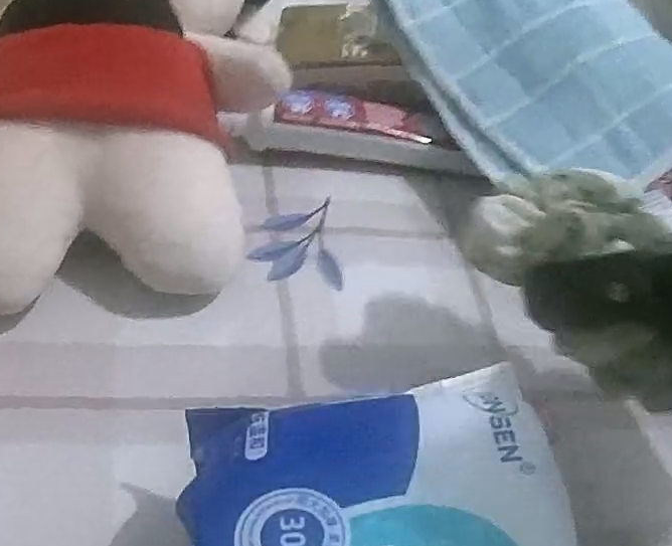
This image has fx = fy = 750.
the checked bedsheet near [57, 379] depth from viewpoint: 21 cm
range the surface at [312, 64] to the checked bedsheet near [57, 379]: 18 cm
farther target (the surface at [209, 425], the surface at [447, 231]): the surface at [447, 231]
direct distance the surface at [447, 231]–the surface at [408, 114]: 6 cm
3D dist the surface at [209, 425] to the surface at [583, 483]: 13 cm
